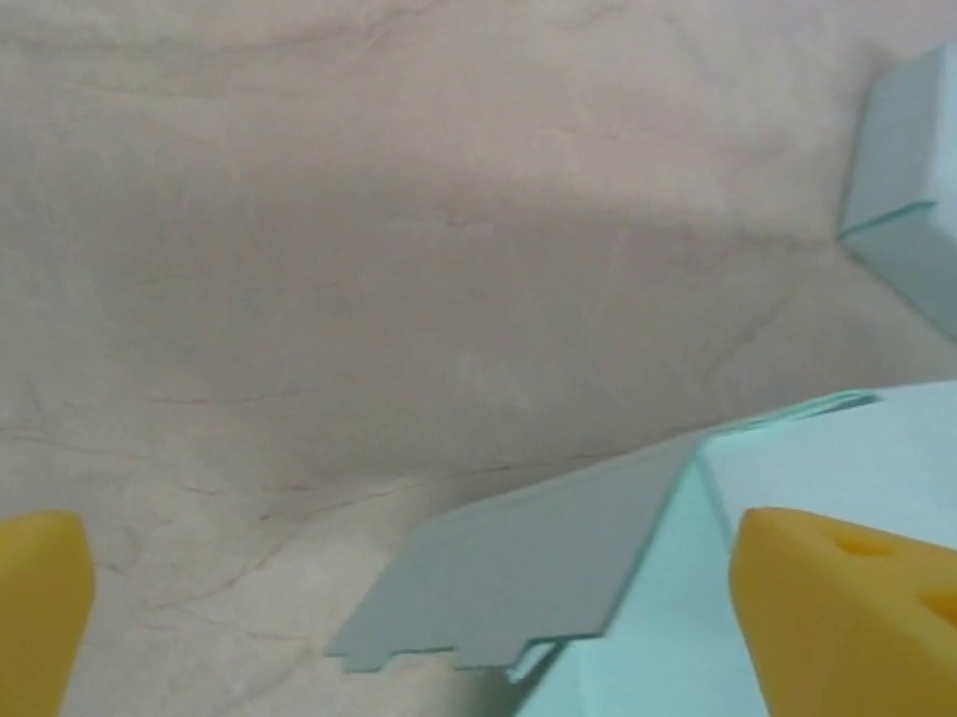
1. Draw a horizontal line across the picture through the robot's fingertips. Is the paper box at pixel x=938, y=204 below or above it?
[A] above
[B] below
A
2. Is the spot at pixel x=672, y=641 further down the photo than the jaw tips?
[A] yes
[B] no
A
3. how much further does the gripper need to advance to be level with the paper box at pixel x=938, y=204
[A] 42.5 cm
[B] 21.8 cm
B
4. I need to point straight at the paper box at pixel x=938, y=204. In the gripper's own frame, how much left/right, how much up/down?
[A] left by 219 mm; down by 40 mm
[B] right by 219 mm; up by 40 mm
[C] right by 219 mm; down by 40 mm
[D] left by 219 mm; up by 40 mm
C
